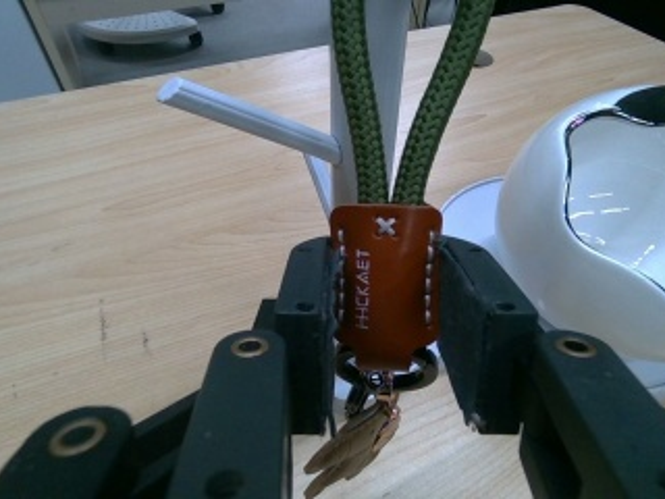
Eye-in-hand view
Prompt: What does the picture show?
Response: A black gripper holds a brown tag with a green cord beside a white stand on a wooden-looking table, with a rounded glossy white object to the right.

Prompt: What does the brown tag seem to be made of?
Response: Leather

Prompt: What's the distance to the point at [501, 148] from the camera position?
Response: 14.7 in.

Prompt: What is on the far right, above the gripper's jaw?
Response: A rounded, glossy white object

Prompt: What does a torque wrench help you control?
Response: It helps you control how tightly a bolt or nut is fastened.

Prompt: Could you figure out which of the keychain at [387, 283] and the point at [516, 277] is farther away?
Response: The point at [516, 277].

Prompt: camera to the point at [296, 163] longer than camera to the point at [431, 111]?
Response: Yes.

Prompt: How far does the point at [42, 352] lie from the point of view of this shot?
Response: 9.3 in.

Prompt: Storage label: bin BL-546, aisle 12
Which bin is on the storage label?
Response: BL-546

